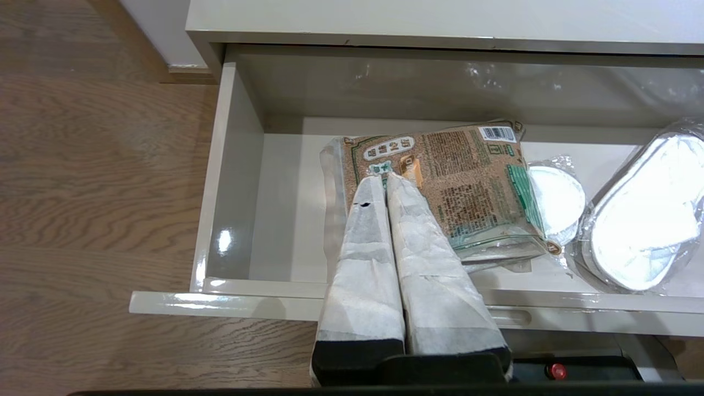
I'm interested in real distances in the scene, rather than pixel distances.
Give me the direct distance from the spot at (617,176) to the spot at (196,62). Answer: 1019 millimeters.
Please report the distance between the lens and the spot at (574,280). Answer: 514 millimeters.
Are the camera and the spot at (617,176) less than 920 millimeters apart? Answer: Yes.
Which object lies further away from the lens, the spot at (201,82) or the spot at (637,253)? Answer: The spot at (201,82).
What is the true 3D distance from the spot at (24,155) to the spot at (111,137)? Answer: 250 millimeters.
